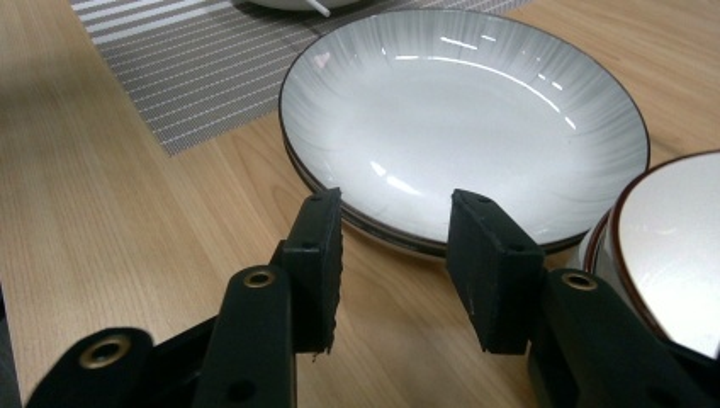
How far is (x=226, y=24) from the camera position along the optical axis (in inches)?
12.05

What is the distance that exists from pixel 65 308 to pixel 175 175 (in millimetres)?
80

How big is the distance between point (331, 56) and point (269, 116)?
0.179ft

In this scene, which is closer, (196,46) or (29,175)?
(29,175)

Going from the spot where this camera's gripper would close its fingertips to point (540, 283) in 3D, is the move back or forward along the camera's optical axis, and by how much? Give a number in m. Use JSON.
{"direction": "back", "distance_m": 0.041}

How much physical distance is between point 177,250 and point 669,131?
11.86 inches

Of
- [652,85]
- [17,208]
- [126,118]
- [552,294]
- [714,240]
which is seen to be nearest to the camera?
[552,294]

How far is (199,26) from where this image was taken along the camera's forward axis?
0.997 feet

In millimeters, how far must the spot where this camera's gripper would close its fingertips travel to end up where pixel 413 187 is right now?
81

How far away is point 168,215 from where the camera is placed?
18.7cm

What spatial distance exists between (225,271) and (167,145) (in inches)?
3.80

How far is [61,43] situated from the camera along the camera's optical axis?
11.21 inches

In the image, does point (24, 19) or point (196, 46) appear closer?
point (196, 46)

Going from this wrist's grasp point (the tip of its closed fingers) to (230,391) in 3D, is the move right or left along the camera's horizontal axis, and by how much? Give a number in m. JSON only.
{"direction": "left", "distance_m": 0.025}

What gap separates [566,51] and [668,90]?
0.11 metres

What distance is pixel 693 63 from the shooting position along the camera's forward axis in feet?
0.94

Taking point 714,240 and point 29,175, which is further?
point 29,175

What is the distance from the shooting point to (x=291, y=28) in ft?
1.00

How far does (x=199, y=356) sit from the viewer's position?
6.5 cm

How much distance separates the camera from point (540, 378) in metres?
0.07

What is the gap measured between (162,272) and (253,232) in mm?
44

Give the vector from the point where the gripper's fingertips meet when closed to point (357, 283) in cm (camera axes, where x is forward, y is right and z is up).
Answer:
(5.5, -1.0, -2.9)

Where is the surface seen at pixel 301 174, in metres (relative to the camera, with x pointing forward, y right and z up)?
(0.159, -0.025, 0.012)

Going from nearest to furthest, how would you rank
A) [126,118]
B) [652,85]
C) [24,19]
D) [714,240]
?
[714,240] → [126,118] → [652,85] → [24,19]

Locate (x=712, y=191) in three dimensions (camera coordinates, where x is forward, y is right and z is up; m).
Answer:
(0.112, 0.108, 0.004)

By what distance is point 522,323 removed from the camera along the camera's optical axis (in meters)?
0.07

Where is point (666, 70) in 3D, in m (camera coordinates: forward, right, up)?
(0.281, 0.235, 0.102)
